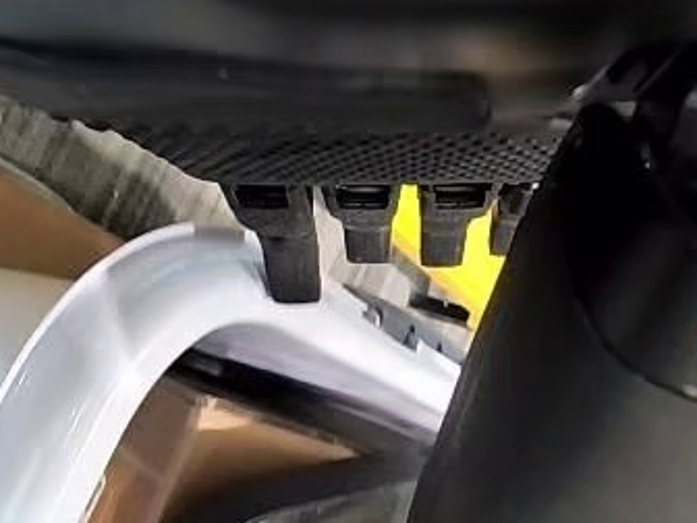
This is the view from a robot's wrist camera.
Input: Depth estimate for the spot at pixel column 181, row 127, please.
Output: 8.3 cm
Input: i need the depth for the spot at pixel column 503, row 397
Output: 6.9 cm
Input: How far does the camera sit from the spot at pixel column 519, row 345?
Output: 6.7 cm
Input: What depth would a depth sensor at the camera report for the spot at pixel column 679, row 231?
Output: 5.3 cm
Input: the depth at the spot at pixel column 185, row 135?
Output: 8.7 cm
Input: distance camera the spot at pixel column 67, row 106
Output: 6.8 cm
